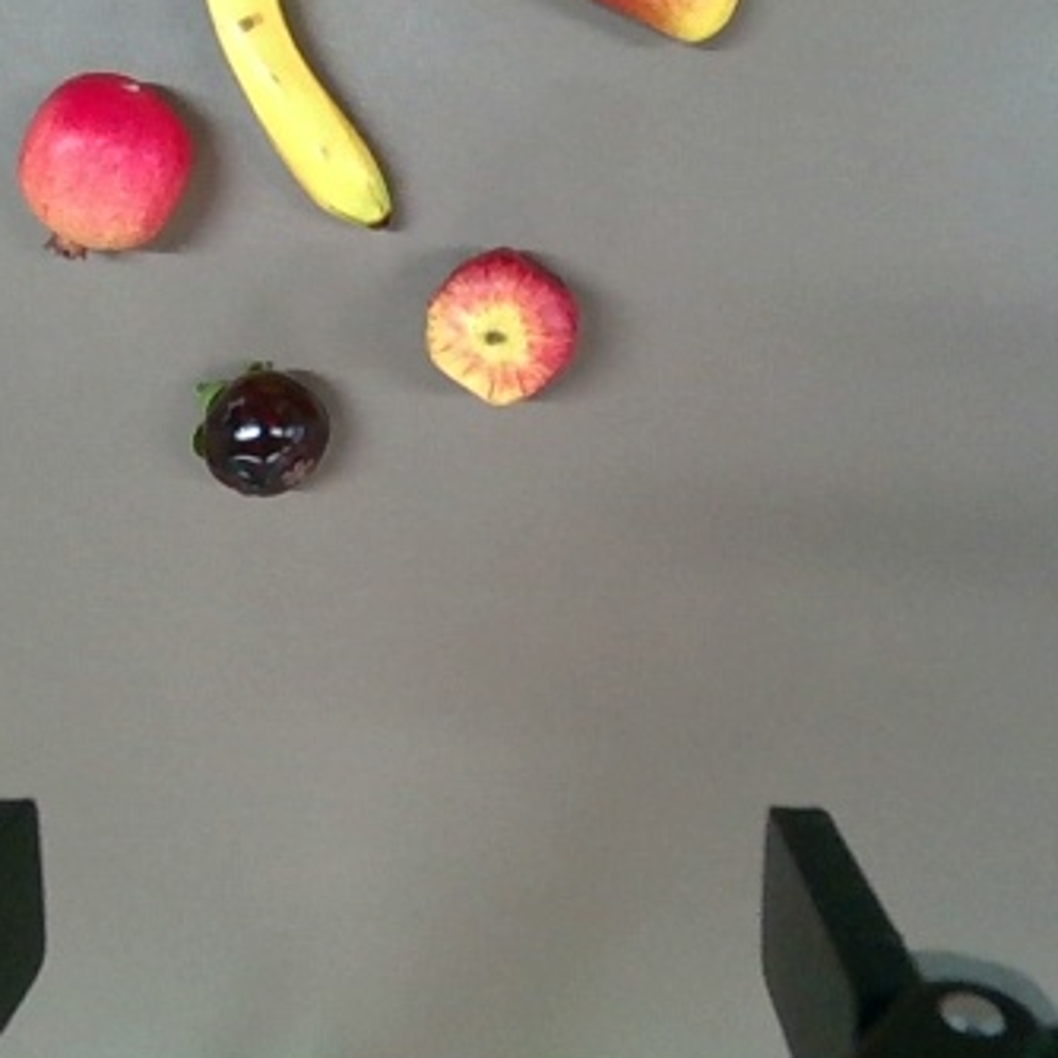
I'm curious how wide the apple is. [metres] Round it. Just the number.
0.06
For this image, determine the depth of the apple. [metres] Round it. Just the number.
0.54
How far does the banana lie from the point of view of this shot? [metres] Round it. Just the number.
0.55
